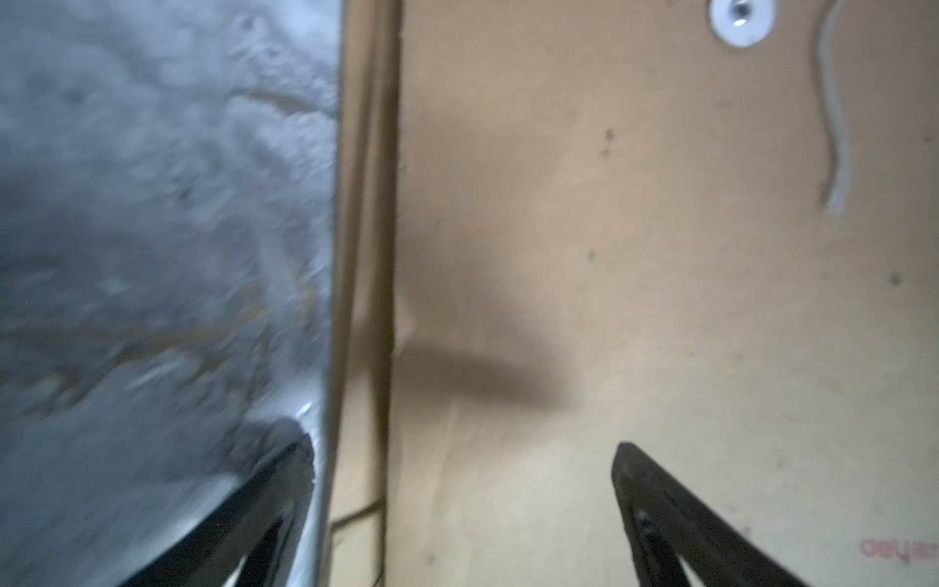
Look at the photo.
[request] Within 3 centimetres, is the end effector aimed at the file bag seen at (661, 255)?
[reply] no
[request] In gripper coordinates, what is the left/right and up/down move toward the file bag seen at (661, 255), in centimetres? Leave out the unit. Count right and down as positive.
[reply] 7.4, -4.0
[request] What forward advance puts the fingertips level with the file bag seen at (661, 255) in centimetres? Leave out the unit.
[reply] 5.0
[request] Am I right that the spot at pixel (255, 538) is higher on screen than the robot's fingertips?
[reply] no
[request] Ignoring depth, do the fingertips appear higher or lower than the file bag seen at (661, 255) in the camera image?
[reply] lower
